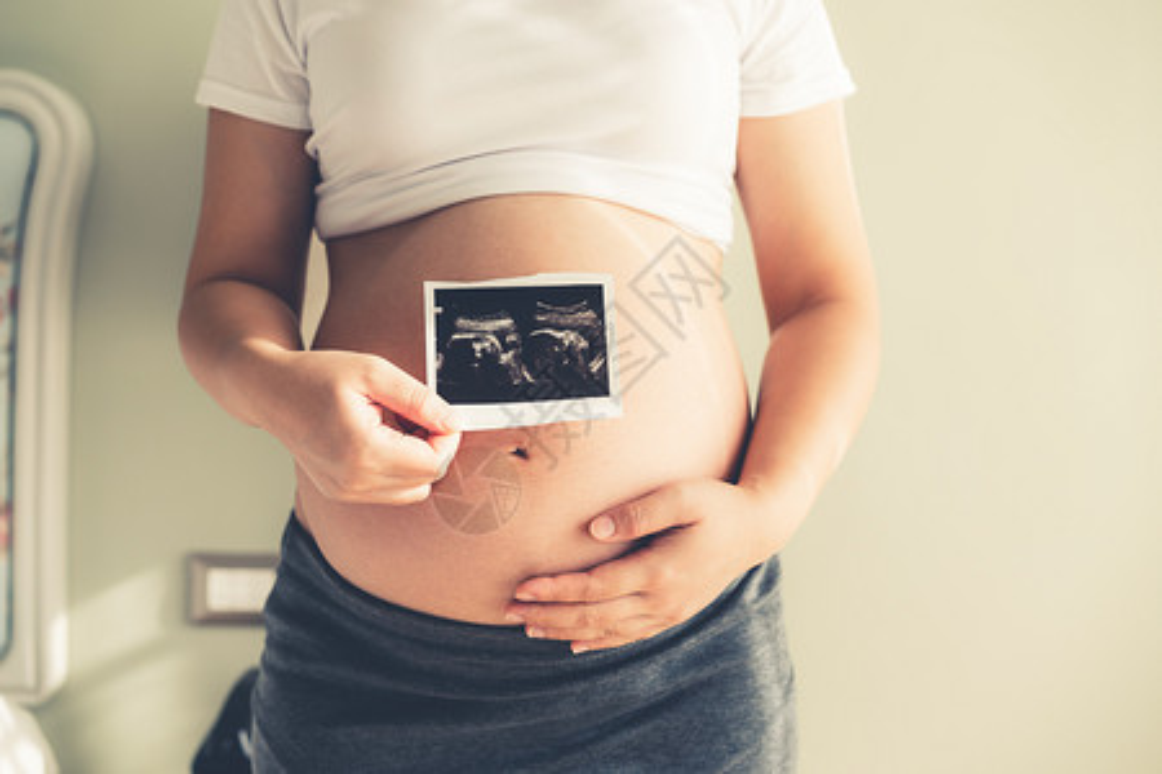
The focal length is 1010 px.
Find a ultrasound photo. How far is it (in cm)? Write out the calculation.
Location: (522, 347)
Endpoints: (429, 344), (610, 347)
Size in the image = sqrt((610 - 429)^2 + (347 - 344)^2) = 181 px
Real size: about 10.5 cm
Depth = focal length * real size / size in the image = 1010 * 10.5 / 181 = 58.6 cm
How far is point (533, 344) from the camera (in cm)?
58.5
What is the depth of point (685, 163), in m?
0.65
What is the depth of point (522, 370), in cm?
58.7
